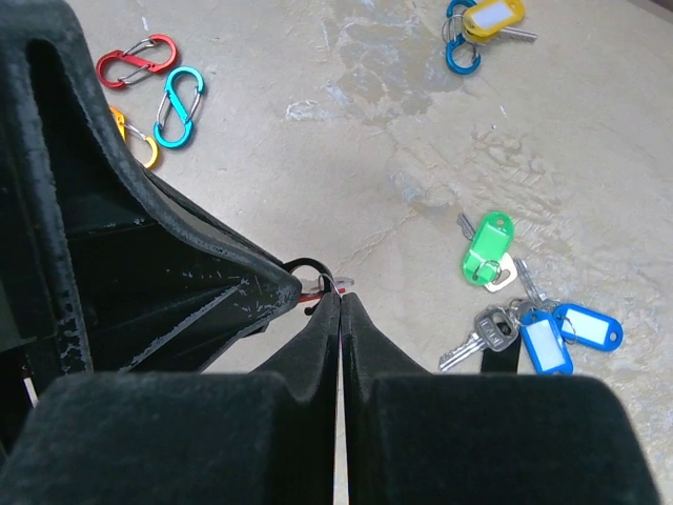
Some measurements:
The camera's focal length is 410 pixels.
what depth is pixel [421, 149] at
262 millimeters
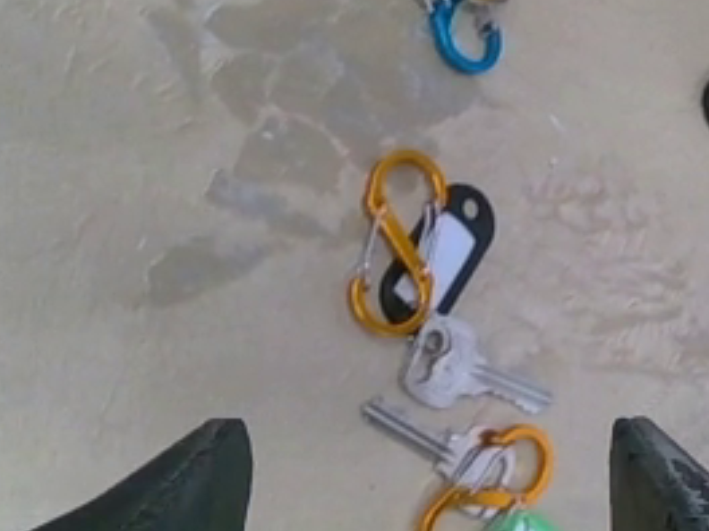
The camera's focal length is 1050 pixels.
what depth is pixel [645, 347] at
333 millimeters
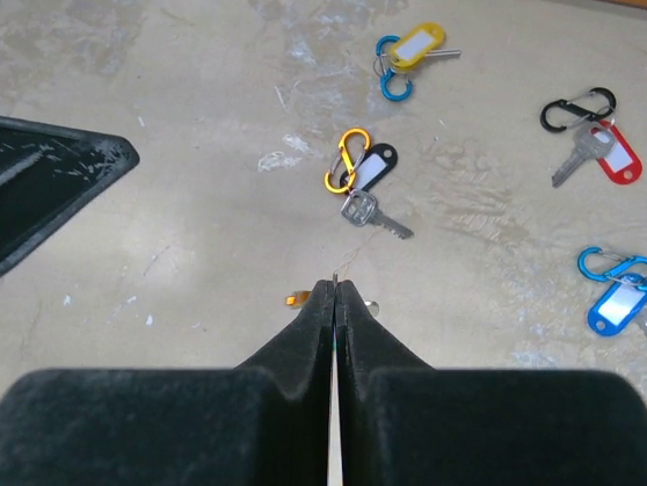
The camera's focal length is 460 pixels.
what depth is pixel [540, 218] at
310 millimeters
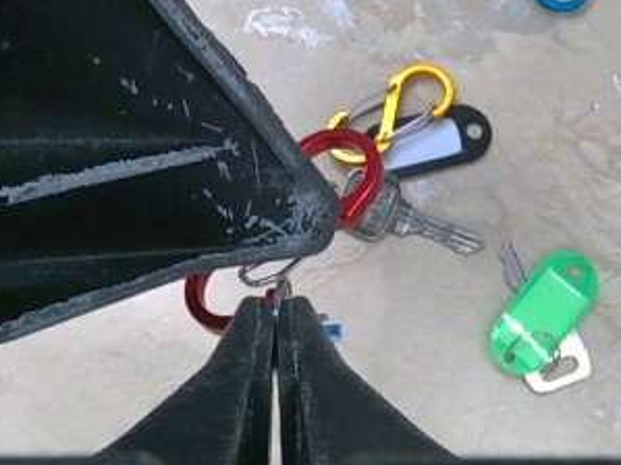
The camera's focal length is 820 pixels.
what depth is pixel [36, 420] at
281 millimeters
